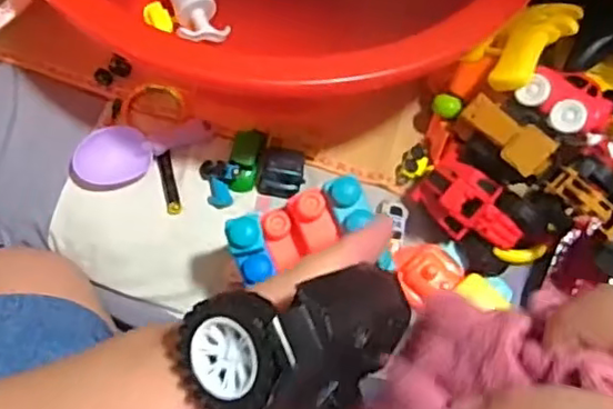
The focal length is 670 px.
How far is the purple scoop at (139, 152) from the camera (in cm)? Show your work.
Edges: (72, 152), (206, 139)
Physical size ≈ 13.5 cm
Size in pixels = √((206 − 72)² + (152 − 139)²) = 135 px
Depth = focal length × physical size ÷ size in pixels = 670 × 13.5 ÷ 135 = 67.0 cm
